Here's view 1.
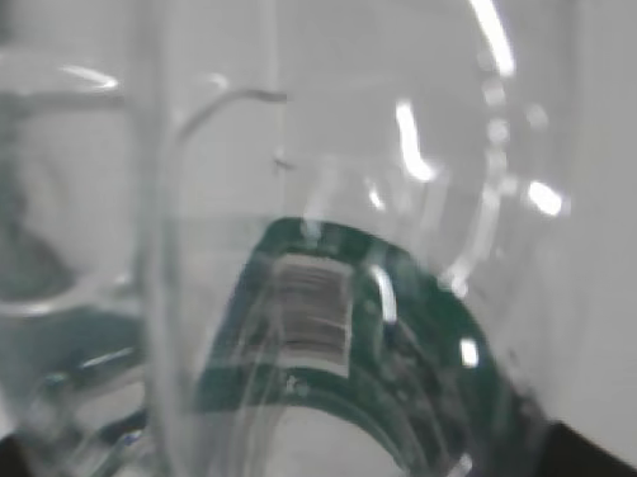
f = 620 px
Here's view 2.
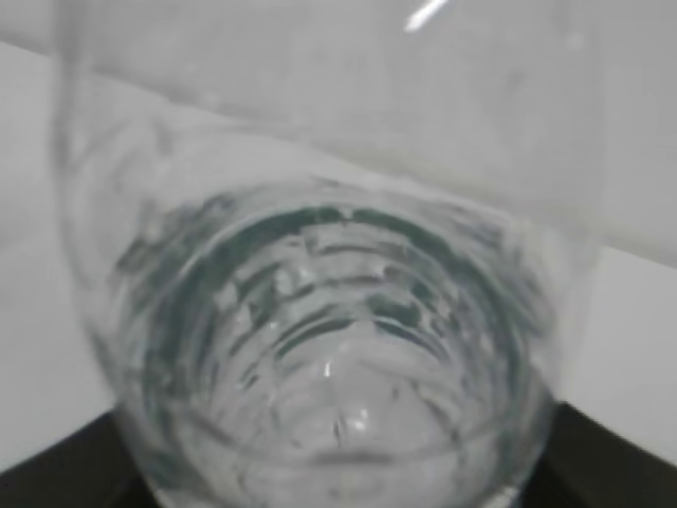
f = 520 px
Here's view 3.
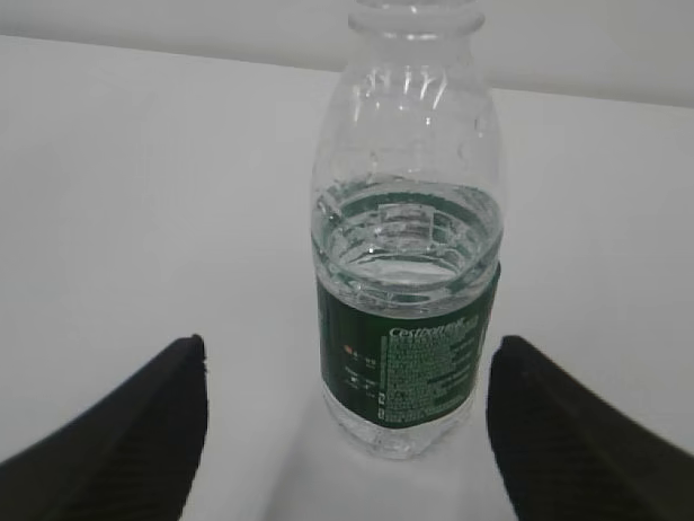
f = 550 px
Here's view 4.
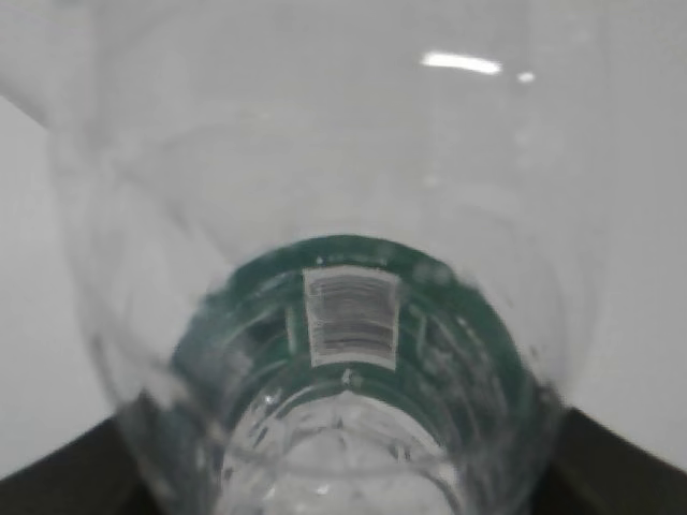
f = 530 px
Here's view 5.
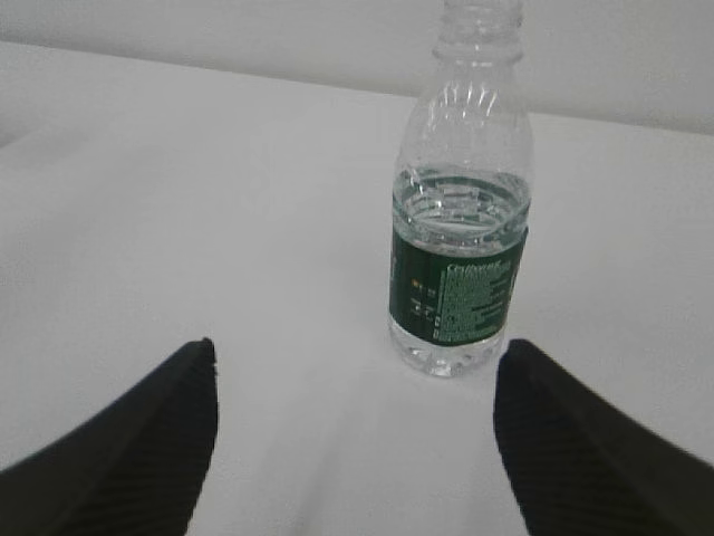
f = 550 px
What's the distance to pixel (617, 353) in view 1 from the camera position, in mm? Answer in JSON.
{"answer_mm": 287}
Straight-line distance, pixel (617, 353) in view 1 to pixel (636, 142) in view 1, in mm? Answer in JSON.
{"answer_mm": 94}
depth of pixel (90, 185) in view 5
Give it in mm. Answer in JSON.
{"answer_mm": 430}
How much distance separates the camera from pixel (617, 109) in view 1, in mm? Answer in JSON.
{"answer_mm": 288}
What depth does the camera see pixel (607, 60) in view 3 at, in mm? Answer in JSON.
{"answer_mm": 443}
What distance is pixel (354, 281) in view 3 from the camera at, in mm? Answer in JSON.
{"answer_mm": 163}
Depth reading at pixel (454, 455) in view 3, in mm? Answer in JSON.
{"answer_mm": 217}
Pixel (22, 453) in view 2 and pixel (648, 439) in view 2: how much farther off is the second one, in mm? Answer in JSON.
{"answer_mm": 42}
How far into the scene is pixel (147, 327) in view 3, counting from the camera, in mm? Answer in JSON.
{"answer_mm": 270}
